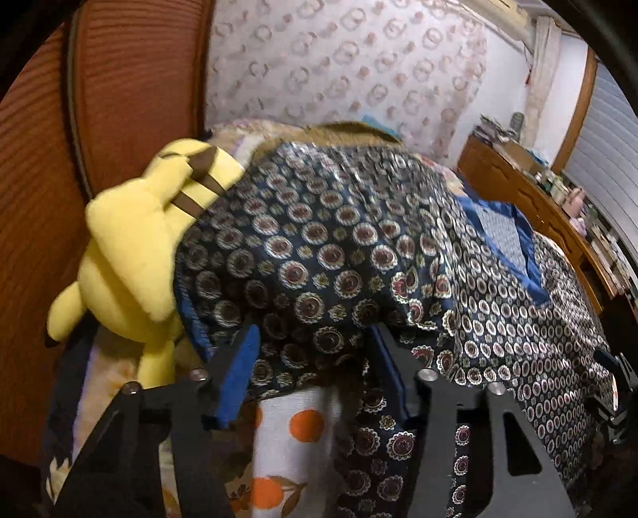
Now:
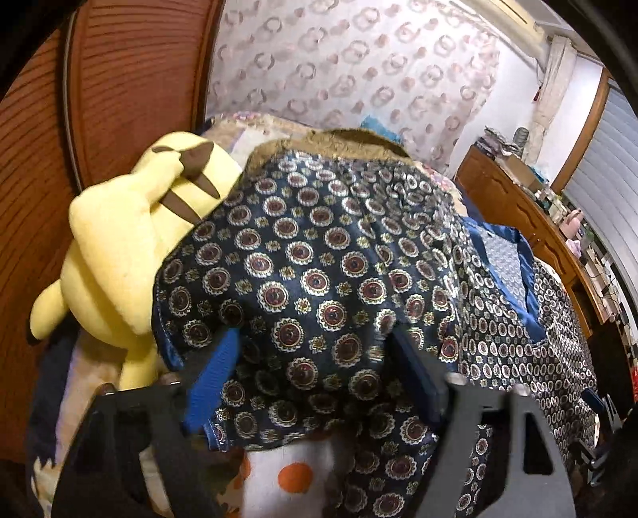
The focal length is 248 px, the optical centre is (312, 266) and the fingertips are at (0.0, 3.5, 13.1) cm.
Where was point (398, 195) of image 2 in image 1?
[386, 171]
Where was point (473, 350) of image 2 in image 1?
[473, 308]
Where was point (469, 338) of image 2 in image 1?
[468, 295]
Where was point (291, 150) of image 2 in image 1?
[288, 140]
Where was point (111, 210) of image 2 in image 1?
[128, 209]
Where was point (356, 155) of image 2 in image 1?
[347, 142]
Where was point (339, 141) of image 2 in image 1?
[332, 132]
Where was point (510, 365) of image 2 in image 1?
[515, 325]
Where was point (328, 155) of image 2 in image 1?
[321, 143]
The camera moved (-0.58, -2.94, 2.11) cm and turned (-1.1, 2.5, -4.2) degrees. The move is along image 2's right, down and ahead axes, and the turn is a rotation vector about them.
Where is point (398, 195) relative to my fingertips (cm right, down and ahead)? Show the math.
Match in image 1: (386, 171)
Lens distortion: too large to triangulate
Depth ~ 20.1 cm
Right of the camera ~ 7.5 cm
Down from the camera ~ -6.2 cm
Offset = (right, down, depth) - fingertips = (7.5, -6.2, 20.1) - (0.0, 3.5, 13.1) = (7.5, -9.7, 7.0) cm
Between the fingers? no
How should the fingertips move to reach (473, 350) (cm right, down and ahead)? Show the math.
Match in image 1: (473, 308)
Lens distortion: too large to triangulate
Depth ~ 17.7 cm
Right of the camera ~ 14.3 cm
Down from the camera ~ 7.5 cm
Offset = (right, down, depth) - fingertips = (14.3, 7.5, 17.7) - (0.0, 3.5, 13.1) = (14.3, 4.0, 4.6) cm
Between the fingers? no
